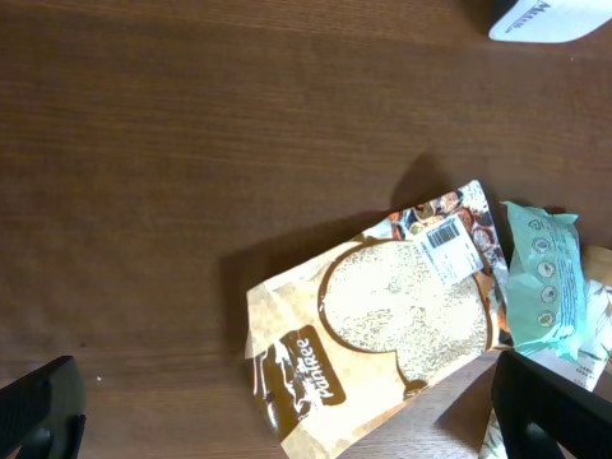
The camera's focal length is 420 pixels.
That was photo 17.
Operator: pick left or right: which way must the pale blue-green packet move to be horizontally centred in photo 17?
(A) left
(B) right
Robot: (A)
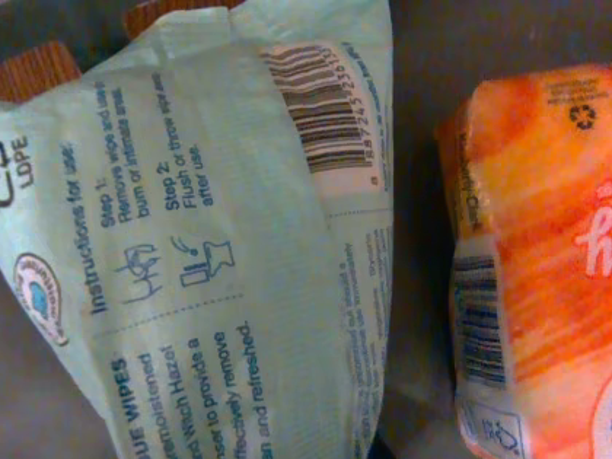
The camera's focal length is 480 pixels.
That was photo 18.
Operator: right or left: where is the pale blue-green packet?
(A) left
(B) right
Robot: (A)
